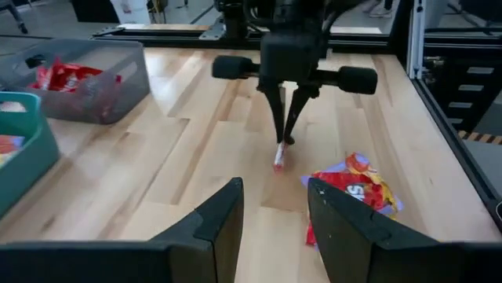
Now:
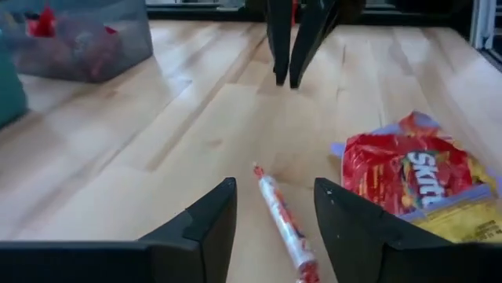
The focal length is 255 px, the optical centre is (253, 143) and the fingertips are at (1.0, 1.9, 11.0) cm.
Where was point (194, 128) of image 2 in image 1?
[200, 166]
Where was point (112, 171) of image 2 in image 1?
[146, 207]
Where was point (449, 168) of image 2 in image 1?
[371, 195]
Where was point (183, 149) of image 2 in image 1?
[196, 185]
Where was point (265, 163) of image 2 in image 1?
[257, 194]
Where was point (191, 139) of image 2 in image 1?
[200, 176]
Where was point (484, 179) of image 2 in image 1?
[391, 200]
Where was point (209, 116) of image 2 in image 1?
[210, 154]
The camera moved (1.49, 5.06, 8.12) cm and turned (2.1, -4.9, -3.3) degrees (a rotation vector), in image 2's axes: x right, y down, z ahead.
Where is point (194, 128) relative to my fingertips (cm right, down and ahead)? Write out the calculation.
Match in image 1: (200, 166)
Lens distortion: small
Without the rotation = (200, 166) rotated by (-2.1, 4.9, 3.3) degrees = (221, 173)
Shift in y = 173 - 128 = 45 px
Pixels from centre = 173 - 143 = 30 px
Depth = (focal length * move down - pixels from centre * move ahead) / shift = (255 * 5.06 - 30 * 8.12) / 45 = (1290.3 - 243.6) / 45 = 1046.7 / 45 = 23.3 cm
Right of the camera = (x - centre x) * depth / focal length = (194 - 253) * 23.3 / 255 = -5.4 cm
Down from the camera = (y - centre y) * depth / focal length = (128 - 143) * 23.3 / 255 = -1.4 cm
Offset = (right, down, depth) - fingertips = (-5.4, -1.4, 23.3) - (1.0, 1.9, 11.0) = (-6.4, -3.3, 12.3) cm
Would closing now pinch that exact spot? no
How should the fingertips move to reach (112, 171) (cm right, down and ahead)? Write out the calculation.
Match in image 1: (146, 207)
Lens distortion: small
Without the rotation = (146, 207) rotated by (-2.1, 4.9, 3.3) degrees = (166, 209)
Shift in x = 166 - 112 = 54 px
Pixels from centre = 166 - 253 = -87 px
Depth = (focal length * move right - pixels from centre * move ahead) / shift = (255 * 1.49 - (-87) * 8.12) / 54 = (379.95 - (-706.44)) / 54 = 1086.39 / 54 = 20.1 cm
Right of the camera = (x - centre x) * depth / focal length = (112 - 253) * 20.1 / 255 = -11.1 cm
Down from the camera = (y - centre y) * depth / focal length = (171 - 143) * 20.1 / 255 = 2.2 cm
Offset = (right, down, depth) - fingertips = (-11.1, 2.2, 20.1) - (1.0, 1.9, 11.0) = (-12.1, 0.3, 9.1) cm
Would closing now pinch that exact spot? no
